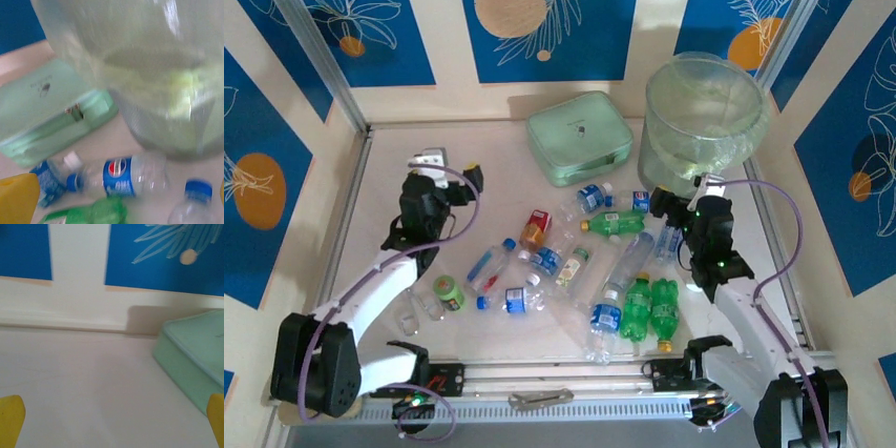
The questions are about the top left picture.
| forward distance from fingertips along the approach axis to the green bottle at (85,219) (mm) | 75 |
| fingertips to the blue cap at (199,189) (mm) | 171 |
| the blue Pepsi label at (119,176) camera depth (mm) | 253 |
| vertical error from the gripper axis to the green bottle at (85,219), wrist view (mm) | 138 down |
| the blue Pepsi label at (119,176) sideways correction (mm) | 13 to the left |
